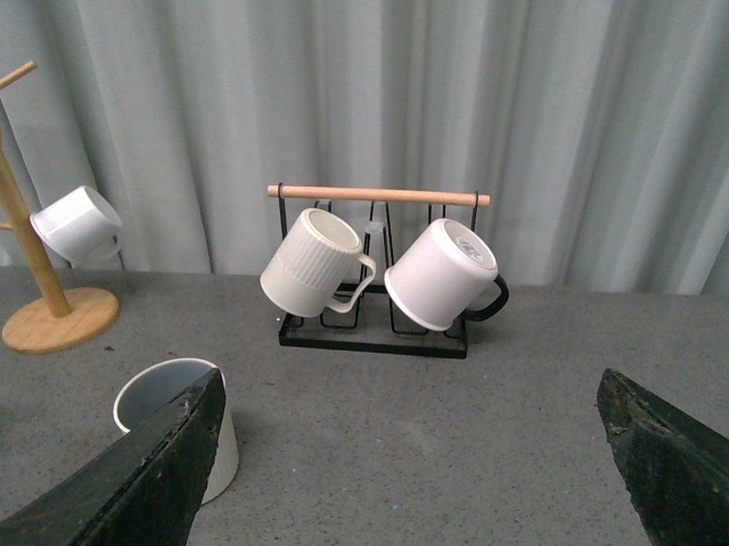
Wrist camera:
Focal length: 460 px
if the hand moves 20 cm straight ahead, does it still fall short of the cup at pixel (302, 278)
Yep.
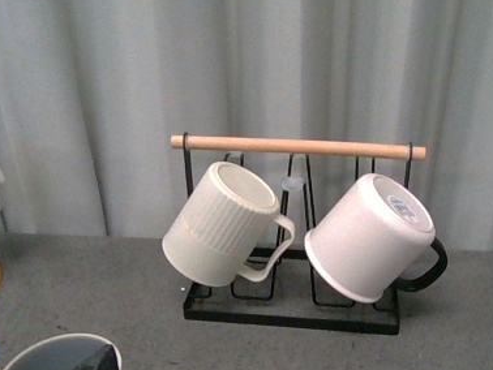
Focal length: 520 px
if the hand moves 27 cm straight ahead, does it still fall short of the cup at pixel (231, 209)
Yep.
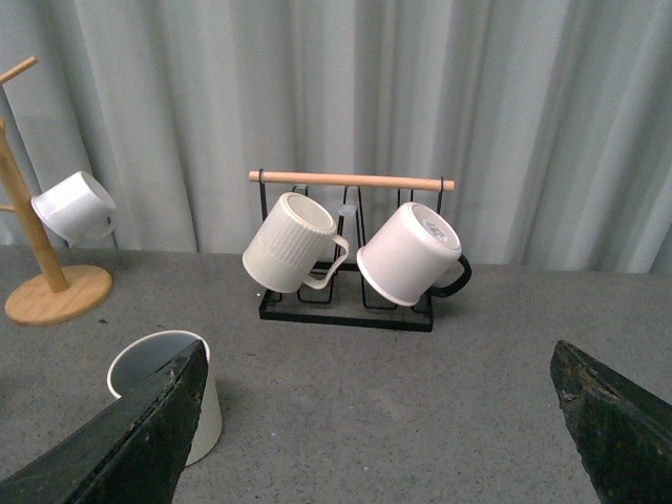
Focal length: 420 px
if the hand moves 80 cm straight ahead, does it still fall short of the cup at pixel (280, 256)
Nope.
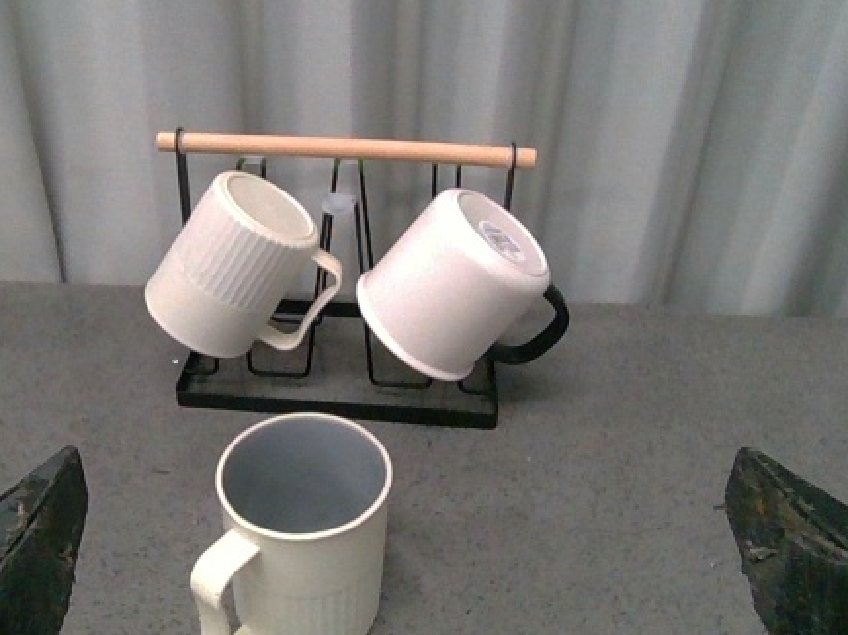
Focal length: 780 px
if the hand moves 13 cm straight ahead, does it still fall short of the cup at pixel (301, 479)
Yep.
